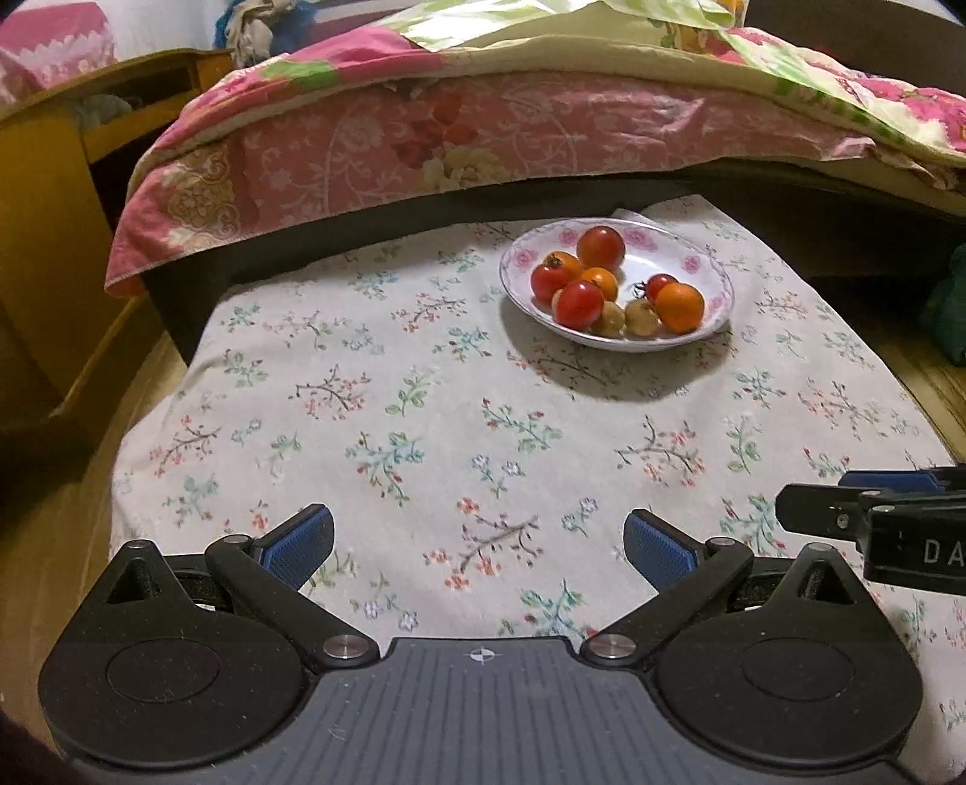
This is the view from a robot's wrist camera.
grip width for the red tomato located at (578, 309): 2.9 cm
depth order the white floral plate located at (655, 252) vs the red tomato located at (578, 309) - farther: The white floral plate
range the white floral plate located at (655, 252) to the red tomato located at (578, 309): 15.2 cm
